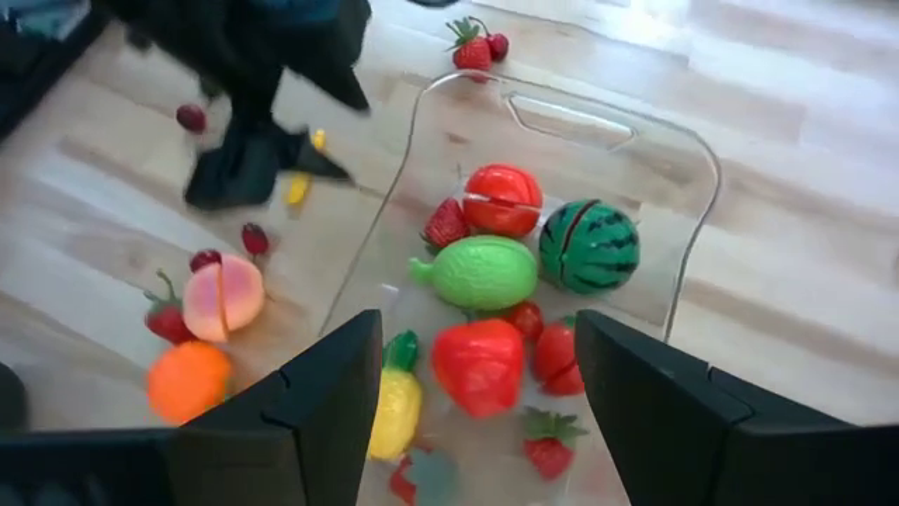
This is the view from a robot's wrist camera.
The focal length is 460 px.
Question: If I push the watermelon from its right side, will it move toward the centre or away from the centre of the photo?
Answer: Toward the centre

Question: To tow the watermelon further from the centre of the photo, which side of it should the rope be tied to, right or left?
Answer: Right

